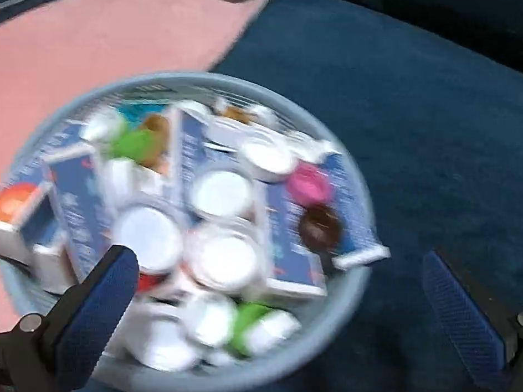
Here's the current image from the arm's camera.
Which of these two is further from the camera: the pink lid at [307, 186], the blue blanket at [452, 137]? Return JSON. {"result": "blue blanket"}
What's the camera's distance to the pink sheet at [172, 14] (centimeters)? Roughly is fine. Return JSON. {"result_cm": 56}
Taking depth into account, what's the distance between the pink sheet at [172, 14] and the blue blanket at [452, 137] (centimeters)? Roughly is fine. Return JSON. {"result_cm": 51}
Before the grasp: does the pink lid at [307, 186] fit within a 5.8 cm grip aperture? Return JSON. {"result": true}
